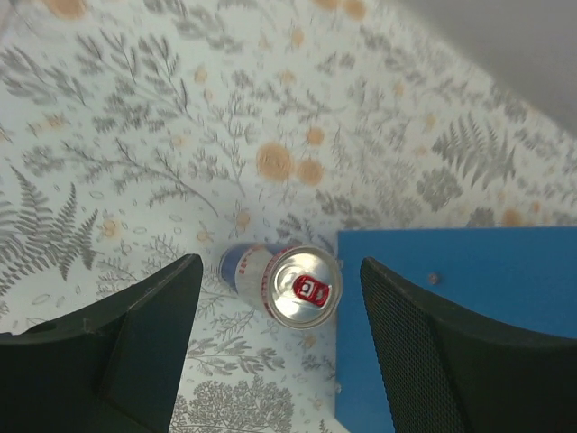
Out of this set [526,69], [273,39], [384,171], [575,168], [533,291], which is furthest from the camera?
[575,168]

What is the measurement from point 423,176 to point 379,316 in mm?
352

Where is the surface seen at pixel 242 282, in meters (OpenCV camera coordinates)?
(-0.028, 0.044, 0.250)

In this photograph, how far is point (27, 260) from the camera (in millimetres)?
274

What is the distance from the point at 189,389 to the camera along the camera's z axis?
31.7 cm

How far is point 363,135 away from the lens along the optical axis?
15.73 inches

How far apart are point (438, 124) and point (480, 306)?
29.2 centimetres

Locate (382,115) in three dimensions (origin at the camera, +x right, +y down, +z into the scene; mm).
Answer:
(118, -122, 411)

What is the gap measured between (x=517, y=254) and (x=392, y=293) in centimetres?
14.1

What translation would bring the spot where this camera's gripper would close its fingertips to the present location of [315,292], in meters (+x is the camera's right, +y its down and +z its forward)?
(0.023, 0.027, 0.070)

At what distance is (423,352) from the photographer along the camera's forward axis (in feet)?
0.27

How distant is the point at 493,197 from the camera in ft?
1.57

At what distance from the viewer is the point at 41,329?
72 mm

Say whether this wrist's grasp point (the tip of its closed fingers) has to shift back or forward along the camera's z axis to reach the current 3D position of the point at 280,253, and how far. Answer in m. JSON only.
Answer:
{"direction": "forward", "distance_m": 0.067}

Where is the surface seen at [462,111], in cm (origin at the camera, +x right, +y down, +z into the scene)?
(23.9, -14.3, 46.2)

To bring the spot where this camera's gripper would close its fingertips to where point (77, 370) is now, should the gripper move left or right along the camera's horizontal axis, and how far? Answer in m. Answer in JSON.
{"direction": "left", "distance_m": 0.035}

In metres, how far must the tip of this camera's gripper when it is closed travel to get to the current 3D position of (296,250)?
0.07

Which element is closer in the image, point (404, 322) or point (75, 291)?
point (404, 322)

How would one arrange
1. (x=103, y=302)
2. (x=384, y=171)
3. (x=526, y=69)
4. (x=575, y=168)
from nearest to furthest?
1. (x=103, y=302)
2. (x=384, y=171)
3. (x=526, y=69)
4. (x=575, y=168)

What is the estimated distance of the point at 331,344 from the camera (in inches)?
14.69

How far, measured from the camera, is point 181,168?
12.66 inches

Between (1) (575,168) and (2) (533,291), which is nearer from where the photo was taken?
(2) (533,291)

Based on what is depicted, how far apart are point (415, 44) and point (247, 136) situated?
10.11 inches

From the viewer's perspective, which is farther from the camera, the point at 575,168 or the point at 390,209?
the point at 575,168

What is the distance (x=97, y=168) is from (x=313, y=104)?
0.22 metres

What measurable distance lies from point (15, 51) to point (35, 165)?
91 mm

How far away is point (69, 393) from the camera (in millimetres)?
61
